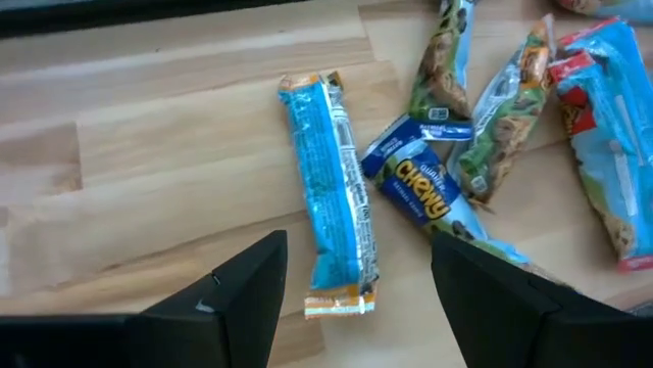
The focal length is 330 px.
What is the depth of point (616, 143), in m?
0.188
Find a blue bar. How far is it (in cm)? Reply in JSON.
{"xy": [332, 194], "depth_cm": 16.6}
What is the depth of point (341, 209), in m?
0.163
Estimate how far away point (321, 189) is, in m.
0.167
